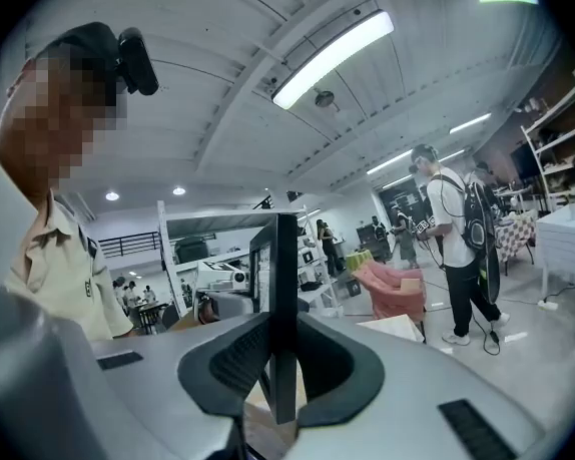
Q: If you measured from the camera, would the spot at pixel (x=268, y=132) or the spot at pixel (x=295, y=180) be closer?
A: Should be the spot at pixel (x=268, y=132).
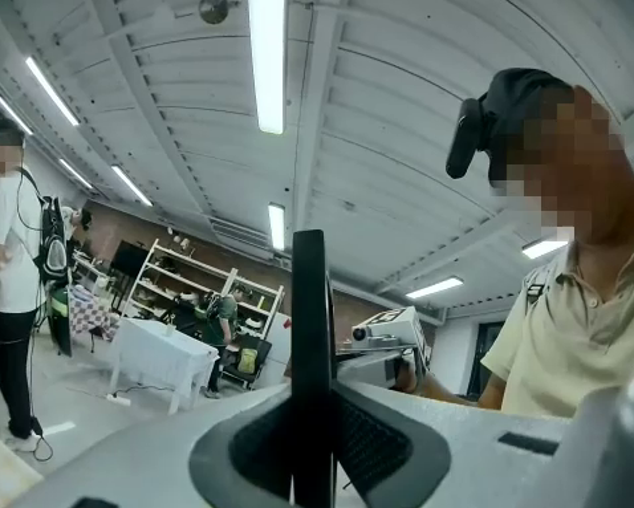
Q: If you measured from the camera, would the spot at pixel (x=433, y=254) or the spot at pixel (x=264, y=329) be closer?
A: Should be the spot at pixel (x=433, y=254).
